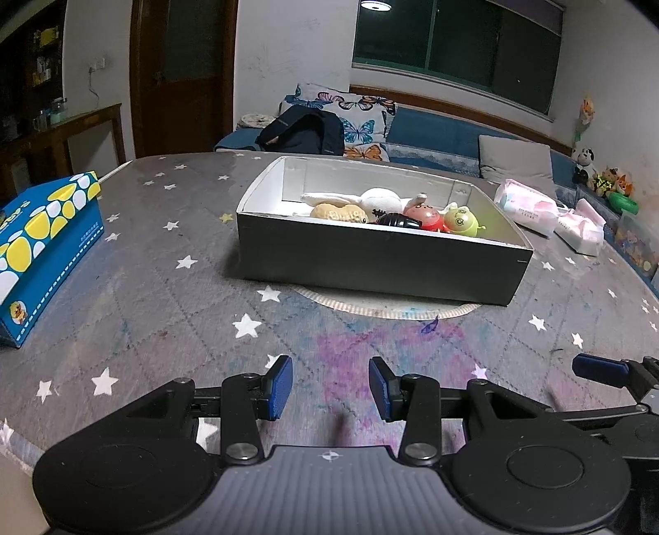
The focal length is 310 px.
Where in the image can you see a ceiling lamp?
[375,5]

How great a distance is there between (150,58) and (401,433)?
8.832ft

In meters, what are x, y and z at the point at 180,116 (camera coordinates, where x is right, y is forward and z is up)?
(-1.179, 1.878, 1.338)

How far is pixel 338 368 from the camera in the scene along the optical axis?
0.219m

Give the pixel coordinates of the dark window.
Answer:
(453, 37)

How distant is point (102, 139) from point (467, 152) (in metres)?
2.838

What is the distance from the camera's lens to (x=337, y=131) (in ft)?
4.118

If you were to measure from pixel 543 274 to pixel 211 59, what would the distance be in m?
2.411

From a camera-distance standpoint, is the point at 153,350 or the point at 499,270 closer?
the point at 153,350

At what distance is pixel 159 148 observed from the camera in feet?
6.594

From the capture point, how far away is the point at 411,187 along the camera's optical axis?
402 mm

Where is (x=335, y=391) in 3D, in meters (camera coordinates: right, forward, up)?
(0.002, 0.204, -0.071)

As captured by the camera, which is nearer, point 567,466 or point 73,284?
point 567,466

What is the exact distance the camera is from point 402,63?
206.4cm

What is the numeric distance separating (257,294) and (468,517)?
253 millimetres

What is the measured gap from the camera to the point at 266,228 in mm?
245

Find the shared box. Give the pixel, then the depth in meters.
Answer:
(371, 263), 0.262 meters

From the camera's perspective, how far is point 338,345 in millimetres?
236

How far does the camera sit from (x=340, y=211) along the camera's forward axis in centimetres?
32.9

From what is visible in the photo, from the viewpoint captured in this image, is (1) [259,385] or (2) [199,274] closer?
(1) [259,385]

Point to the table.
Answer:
[164,289]
